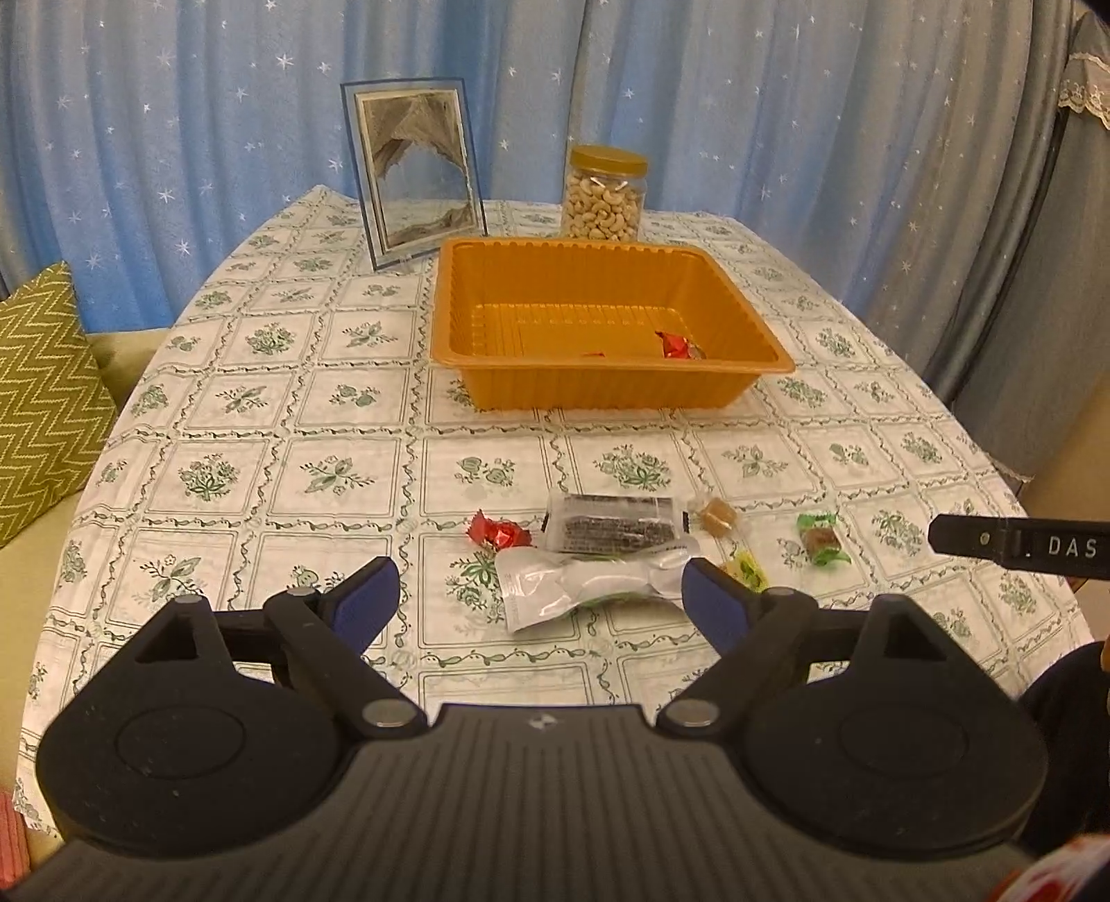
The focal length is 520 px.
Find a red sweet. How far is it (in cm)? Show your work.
Position in the image: (497, 531)
Endpoints: (469, 525), (530, 545)
Size in the image = √((530 − 469)² + (545 − 525)²) = 64 px
Physical size ≈ 3.6 cm
Distance from the camera = focal length × physical size ÷ size in the image = 520 × 3.6 ÷ 64 = 29.2 cm
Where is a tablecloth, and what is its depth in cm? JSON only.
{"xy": [292, 417], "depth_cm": 36.0}
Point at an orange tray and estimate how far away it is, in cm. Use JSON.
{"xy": [486, 327], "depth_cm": 46.8}
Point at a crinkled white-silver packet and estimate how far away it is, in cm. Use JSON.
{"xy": [590, 587], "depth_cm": 25.6}
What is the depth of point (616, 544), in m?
0.283
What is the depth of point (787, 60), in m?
0.711
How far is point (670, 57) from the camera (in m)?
0.699
